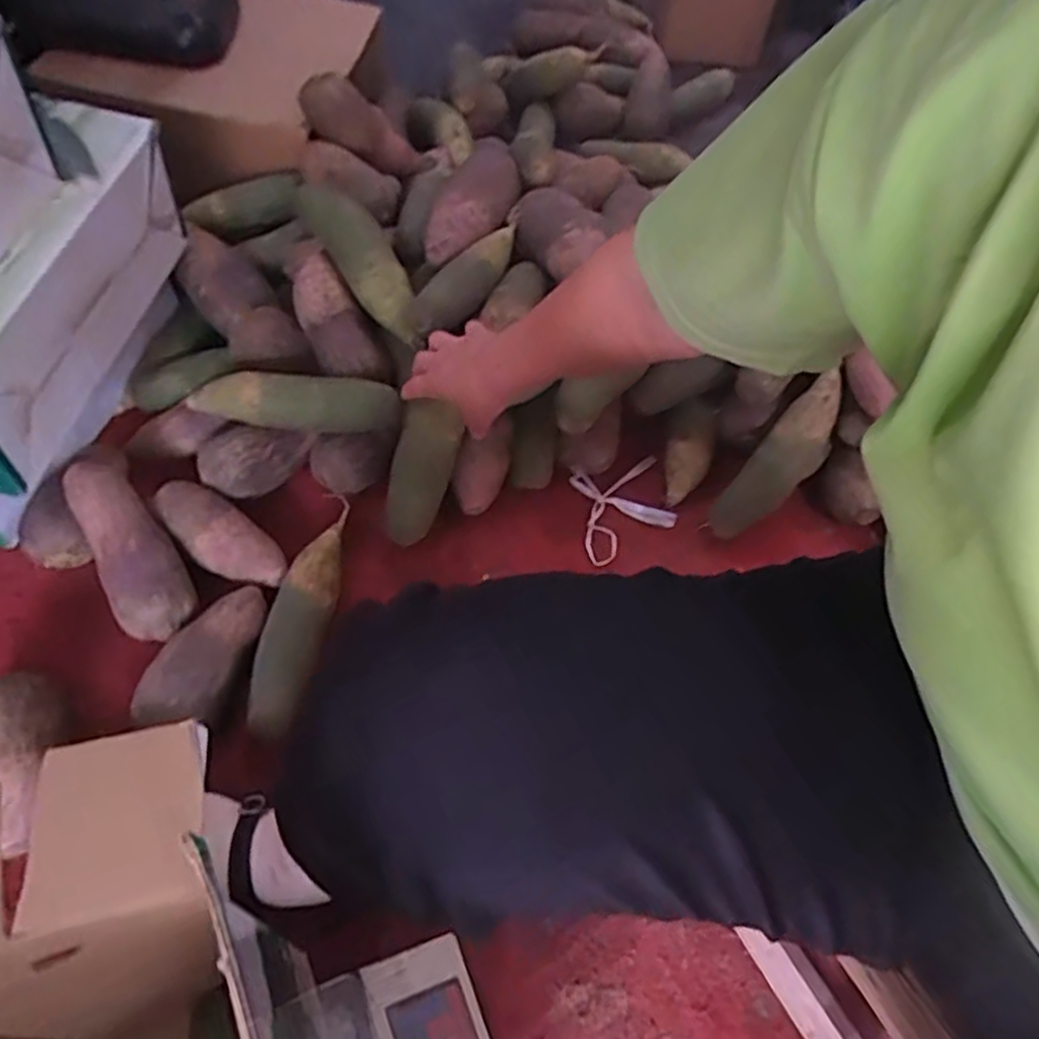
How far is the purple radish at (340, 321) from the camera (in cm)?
77.1
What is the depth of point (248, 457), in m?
0.736
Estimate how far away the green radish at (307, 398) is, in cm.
74.0
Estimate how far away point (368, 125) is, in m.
0.881
